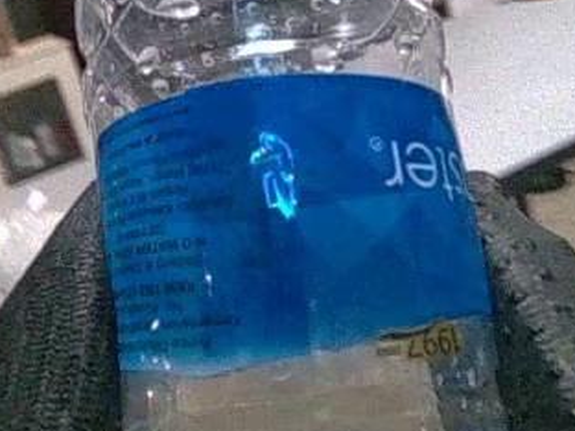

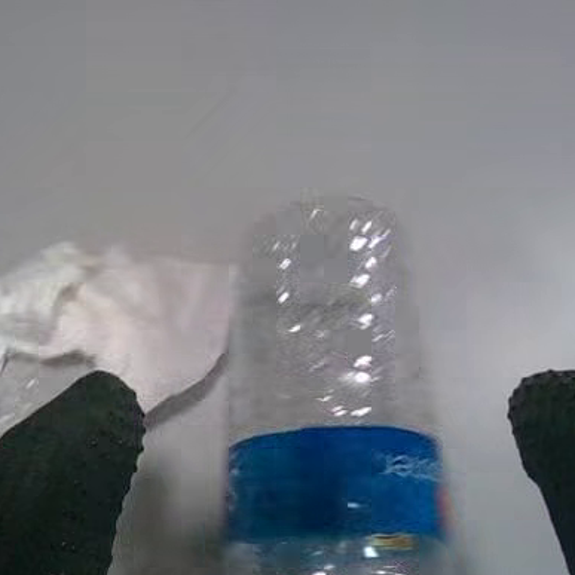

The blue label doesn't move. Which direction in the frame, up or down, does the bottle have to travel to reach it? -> up
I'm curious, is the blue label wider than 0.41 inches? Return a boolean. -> true
